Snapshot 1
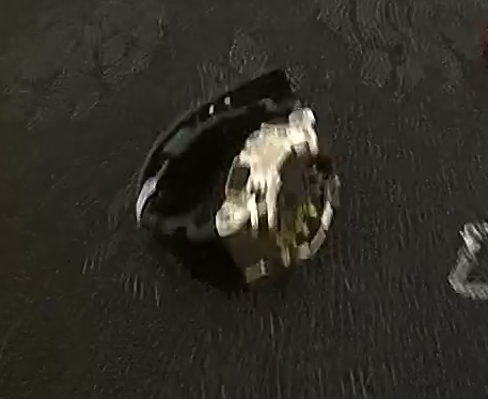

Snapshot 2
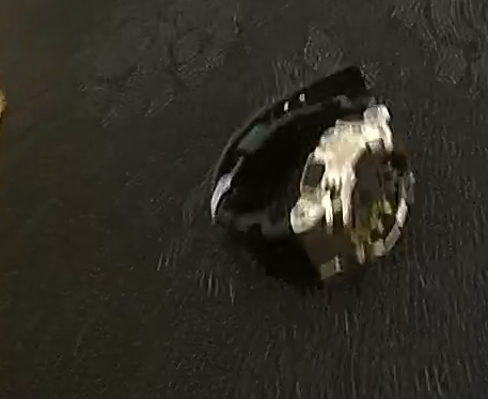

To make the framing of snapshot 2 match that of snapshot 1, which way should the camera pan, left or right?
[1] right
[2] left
[1] right
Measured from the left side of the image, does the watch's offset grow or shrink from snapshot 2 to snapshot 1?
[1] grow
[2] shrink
[2] shrink
